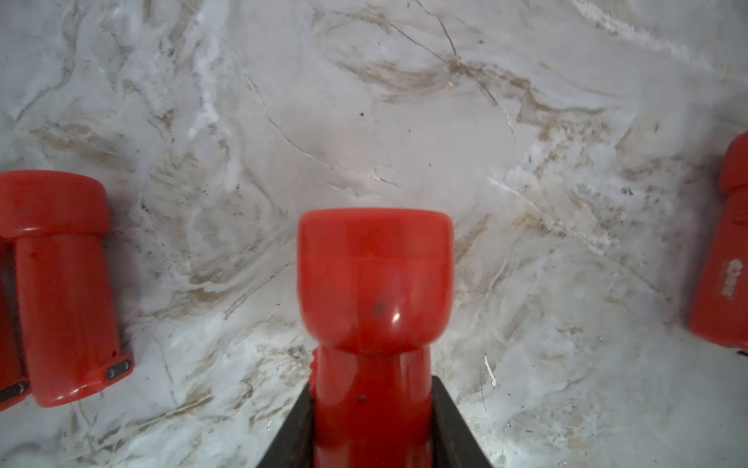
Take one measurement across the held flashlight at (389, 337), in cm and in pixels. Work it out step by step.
Real size ≈ 3.3 cm
Opposite edges: (313, 337), (438, 337)
Size in the image = 438 − 313 = 125 px
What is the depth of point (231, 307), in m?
0.173
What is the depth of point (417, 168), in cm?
18.0
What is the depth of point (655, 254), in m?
0.172
